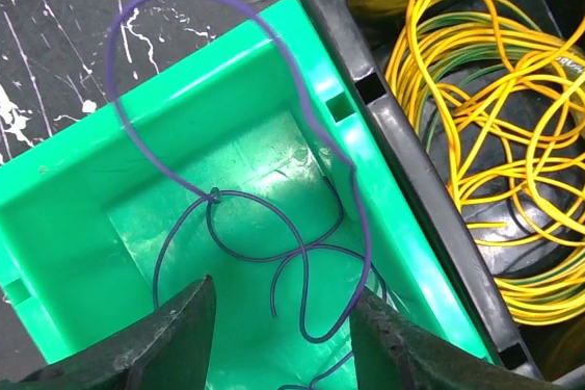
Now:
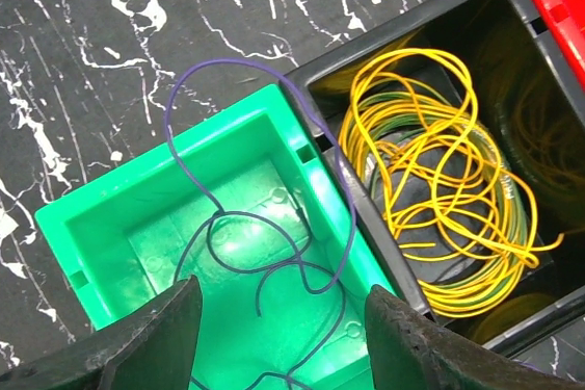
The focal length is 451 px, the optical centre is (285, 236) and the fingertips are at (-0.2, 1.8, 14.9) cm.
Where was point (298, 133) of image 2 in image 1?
[329, 75]
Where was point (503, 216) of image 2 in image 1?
out of view
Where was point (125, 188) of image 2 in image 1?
[74, 161]
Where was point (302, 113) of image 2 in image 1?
[335, 43]
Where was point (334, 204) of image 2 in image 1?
[377, 178]
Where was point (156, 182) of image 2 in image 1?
[122, 150]
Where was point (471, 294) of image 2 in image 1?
[553, 293]
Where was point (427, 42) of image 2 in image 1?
out of view
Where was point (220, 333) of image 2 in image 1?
[229, 334]
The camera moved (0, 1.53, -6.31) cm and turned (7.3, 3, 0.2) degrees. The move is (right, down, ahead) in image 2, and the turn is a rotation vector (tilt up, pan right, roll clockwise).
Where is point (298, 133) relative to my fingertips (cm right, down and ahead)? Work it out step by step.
Match in image 1: (329, 75)
Lens distortion: small
Without the rotation = (329, 75) rotated by (-7.3, -3, -0.2) degrees = (304, 138)
Shift in x = 304 − 298 = 6 px, too small to triangulate
Depth by eye ≈ 19.6 cm
Right of the camera = (x − centre x) × depth / focal length = (298 − 285) × 19.6 / 451 = 0.6 cm
Down from the camera = (y − centre y) × depth / focal length = (133 − 236) × 19.6 / 451 = -4.5 cm
From the fingertips = (right, down, depth) − fingertips = (0.6, -4.5, 19.6) − (-0.2, 1.8, 14.9) = (0.8, -6.3, 4.7) cm
Would closing now pinch that exact spot? no
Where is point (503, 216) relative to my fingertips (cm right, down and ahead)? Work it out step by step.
Match in image 1: out of view, so can't triangulate
Depth by eye ≈ 26.4 cm
Right of the camera = (x − centre x) × depth / focal length = (503 − 285) × 26.4 / 451 = 12.8 cm
Down from the camera = (y − centre y) × depth / focal length = (216 − 236) × 26.4 / 451 = -1.2 cm
From the fingertips = (right, down, depth) − fingertips = (12.8, -1.2, 26.4) − (-0.2, 1.8, 14.9) = (13.0, -3.0, 11.5) cm
Would closing now pinch that exact spot? no
